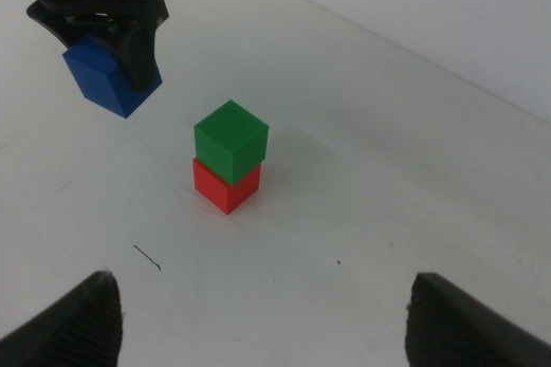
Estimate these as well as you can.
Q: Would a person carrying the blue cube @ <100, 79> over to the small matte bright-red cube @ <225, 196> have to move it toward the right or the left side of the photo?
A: Right.
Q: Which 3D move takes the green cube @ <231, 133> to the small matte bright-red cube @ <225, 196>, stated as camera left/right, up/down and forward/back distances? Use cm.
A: Left: 0.6cm, down: 5.9cm, forward: 4.8cm.
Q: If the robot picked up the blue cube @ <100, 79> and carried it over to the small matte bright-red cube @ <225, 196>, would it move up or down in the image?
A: Down.
